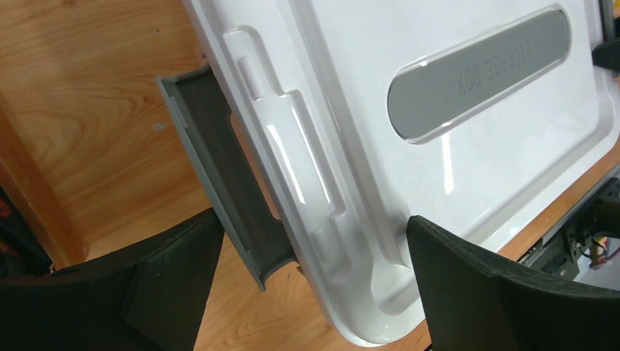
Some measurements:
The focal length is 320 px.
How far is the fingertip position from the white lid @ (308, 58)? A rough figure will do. Approx. 0.07 metres.
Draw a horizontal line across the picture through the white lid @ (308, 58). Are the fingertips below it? Yes.
